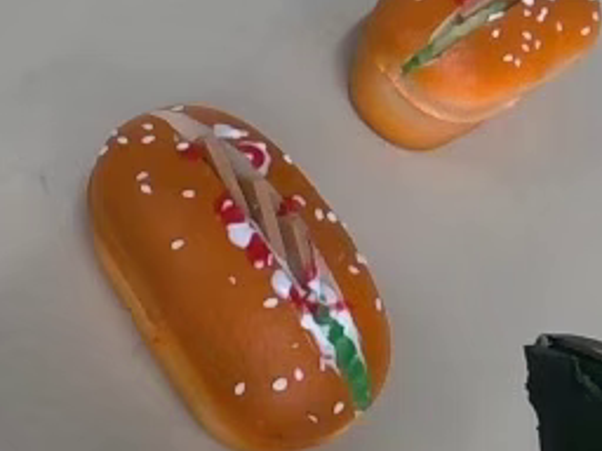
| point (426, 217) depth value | 25.9 centimetres |
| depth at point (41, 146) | 22.5 centimetres |
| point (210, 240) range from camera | 19.5 centimetres |
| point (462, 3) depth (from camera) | 26.0 centimetres |
